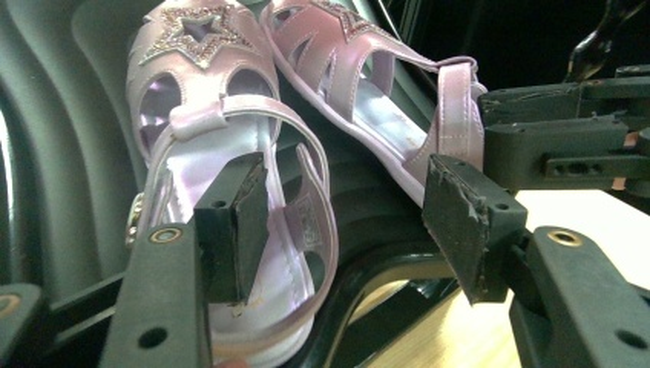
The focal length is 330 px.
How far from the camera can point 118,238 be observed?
14.1 cm

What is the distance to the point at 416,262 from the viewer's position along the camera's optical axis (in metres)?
0.176

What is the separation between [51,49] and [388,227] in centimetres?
20.0

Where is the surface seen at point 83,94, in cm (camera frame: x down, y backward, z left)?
(-4.5, -16.5, 12.0)

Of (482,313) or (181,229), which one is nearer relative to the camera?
(181,229)

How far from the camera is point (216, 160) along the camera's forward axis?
0.126 m

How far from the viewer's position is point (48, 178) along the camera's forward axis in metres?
0.143

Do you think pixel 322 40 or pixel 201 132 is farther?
pixel 322 40

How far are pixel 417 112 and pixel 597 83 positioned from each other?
0.117 metres

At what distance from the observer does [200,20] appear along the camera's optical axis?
144 mm

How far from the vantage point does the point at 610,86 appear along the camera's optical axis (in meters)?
0.137

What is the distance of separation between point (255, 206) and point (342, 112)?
97mm

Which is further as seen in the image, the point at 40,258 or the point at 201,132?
the point at 40,258

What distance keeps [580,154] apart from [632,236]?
0.368 m

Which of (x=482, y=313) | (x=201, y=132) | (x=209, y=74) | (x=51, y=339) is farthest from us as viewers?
(x=482, y=313)

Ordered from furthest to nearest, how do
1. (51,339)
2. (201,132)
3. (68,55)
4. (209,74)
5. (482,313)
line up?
(482,313) → (68,55) → (209,74) → (201,132) → (51,339)

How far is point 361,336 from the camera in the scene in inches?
9.50

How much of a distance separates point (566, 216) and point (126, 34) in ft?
1.504

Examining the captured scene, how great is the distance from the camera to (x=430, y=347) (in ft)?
0.828

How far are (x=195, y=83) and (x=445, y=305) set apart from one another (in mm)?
259

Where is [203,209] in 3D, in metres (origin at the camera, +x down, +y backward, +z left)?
(0.006, -0.079, 0.029)

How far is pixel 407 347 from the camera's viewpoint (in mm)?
250

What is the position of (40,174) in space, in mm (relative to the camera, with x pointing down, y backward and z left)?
(-4, -143, 123)
